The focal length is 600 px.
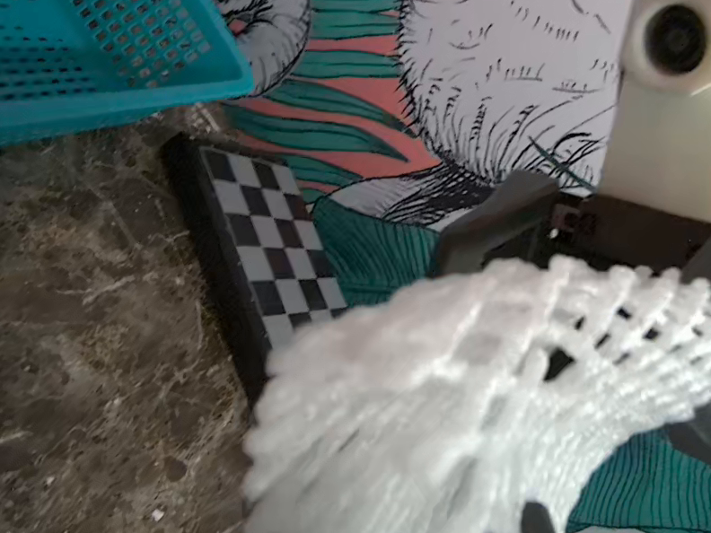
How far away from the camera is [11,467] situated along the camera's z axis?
1.278ft

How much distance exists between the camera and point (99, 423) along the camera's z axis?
1.431 feet

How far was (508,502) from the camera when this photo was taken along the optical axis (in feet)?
0.30

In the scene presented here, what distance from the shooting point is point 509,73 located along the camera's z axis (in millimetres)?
642

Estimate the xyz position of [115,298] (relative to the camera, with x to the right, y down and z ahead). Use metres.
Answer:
(-0.159, 0.017, 0.489)

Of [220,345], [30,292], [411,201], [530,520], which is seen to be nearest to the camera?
[530,520]

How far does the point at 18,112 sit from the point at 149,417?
0.21 metres

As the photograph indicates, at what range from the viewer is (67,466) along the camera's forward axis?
0.41 metres

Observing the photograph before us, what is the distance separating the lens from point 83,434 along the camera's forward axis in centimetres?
42.7

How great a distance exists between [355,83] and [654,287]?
646 millimetres

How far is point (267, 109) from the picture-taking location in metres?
0.77

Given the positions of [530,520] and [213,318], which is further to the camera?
[213,318]

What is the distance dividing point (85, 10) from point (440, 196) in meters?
0.38

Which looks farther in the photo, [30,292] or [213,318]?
[213,318]

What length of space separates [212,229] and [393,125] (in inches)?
9.92

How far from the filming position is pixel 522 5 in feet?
2.02

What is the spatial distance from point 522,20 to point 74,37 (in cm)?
41.7

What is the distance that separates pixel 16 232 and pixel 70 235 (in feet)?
0.12

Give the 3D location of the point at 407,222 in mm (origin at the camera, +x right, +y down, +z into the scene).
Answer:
(67, -50, 737)

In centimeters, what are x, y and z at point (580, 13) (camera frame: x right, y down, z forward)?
(24.0, -25.6, 59.4)

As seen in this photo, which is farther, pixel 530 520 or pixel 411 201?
pixel 411 201

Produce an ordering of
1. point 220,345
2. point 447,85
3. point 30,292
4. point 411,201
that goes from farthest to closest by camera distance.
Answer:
point 411,201 → point 447,85 → point 220,345 → point 30,292

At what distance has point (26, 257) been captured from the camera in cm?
45.2
